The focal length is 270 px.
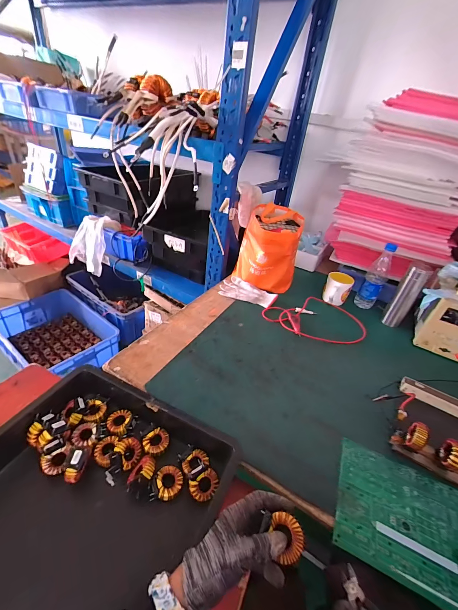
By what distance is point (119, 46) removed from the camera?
5.104 ft

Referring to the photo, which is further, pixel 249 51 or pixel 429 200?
pixel 429 200

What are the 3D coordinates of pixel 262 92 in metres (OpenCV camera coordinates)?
(0.105, -0.672, 0.855)

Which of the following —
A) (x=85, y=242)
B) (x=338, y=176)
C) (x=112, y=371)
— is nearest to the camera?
(x=112, y=371)

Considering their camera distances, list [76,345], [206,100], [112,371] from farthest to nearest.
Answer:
[76,345] → [206,100] → [112,371]

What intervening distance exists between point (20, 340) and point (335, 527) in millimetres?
1702

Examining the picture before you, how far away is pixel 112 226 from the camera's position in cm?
134.9

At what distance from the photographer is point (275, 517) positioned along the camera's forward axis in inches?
12.80

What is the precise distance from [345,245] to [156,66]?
1.547 meters

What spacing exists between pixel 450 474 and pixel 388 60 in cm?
138.1

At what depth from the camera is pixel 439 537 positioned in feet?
1.353

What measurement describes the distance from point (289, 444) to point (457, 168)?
36.93 inches

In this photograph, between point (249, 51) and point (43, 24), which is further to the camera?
point (43, 24)

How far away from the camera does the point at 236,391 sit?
0.590m

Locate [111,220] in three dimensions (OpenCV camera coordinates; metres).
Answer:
(-0.583, -0.420, 1.345)

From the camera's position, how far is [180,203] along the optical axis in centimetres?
166.9

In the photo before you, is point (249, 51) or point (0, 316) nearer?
point (249, 51)

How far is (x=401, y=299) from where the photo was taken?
833 millimetres

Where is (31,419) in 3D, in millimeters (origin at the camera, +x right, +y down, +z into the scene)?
(-338, 195, 464)

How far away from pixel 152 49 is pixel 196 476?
2.069 metres

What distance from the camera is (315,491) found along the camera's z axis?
0.449 meters

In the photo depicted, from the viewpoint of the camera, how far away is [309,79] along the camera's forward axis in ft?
3.495

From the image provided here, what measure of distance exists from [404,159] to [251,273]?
649mm
